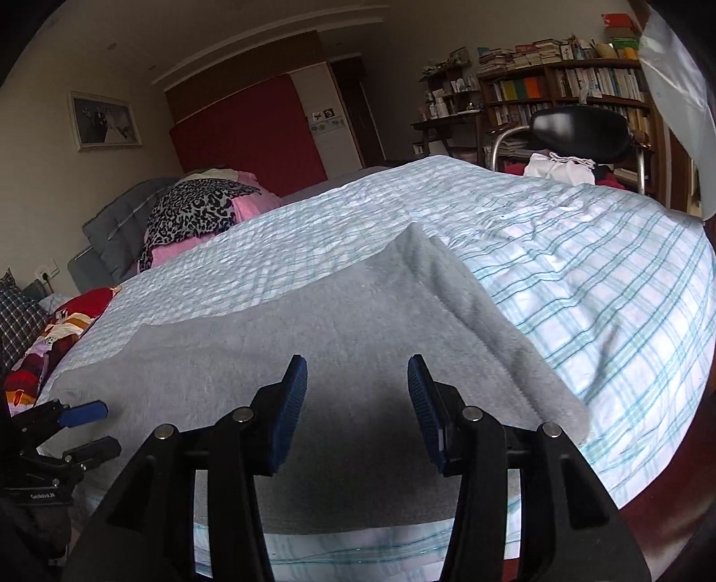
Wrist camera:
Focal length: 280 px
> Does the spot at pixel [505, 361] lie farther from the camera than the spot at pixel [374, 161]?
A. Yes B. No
B.
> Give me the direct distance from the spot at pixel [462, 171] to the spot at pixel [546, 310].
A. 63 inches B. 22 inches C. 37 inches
B.
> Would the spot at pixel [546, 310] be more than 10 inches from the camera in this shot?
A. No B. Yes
A.
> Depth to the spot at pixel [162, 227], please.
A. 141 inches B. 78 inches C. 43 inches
C.
